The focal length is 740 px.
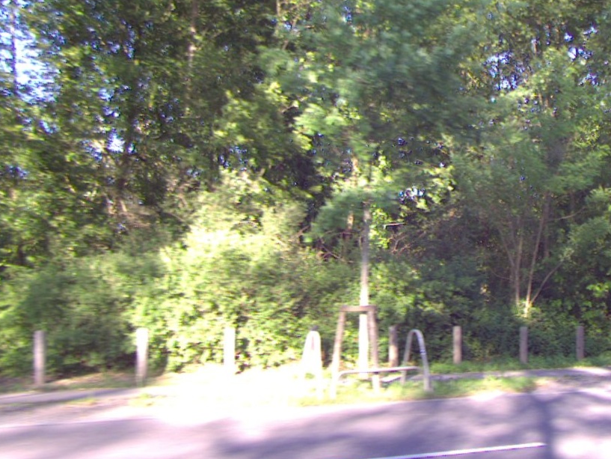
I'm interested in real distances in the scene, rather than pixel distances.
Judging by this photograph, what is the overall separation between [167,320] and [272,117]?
21.5 ft

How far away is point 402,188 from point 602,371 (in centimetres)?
566

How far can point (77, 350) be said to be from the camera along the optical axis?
15.3 metres

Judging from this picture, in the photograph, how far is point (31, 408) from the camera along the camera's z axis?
9.20 meters

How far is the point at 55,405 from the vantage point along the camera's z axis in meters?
9.34

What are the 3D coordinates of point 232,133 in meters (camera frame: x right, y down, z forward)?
(-1.67, -2.15, 17.73)

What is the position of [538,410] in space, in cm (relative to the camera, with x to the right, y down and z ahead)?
(282, 210, 858)

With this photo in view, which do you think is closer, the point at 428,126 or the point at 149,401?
the point at 149,401

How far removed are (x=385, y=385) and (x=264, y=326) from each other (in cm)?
470

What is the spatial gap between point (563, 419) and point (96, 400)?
5.97m

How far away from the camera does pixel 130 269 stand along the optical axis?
14572 mm

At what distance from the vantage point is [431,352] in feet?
52.1

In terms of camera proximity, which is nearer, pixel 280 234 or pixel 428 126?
pixel 428 126

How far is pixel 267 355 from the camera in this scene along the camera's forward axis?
47.7ft

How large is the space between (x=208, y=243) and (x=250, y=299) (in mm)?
1368

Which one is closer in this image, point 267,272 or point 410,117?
point 410,117

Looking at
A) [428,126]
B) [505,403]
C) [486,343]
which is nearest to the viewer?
[505,403]

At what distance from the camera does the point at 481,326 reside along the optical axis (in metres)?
16.5

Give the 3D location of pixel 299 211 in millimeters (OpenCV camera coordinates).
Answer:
(-101, -368, 16358)

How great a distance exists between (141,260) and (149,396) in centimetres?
534

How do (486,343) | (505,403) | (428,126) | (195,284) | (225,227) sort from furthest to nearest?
(486,343) → (225,227) → (195,284) → (428,126) → (505,403)

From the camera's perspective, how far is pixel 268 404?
9.31 metres

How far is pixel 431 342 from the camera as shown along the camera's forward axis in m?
15.8
